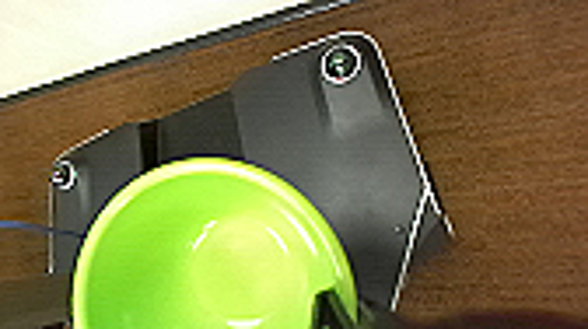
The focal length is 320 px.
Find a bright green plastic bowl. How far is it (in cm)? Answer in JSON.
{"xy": [211, 253], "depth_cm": 18.8}
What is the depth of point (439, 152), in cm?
61.0
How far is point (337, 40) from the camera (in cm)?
43.6
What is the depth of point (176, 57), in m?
0.866
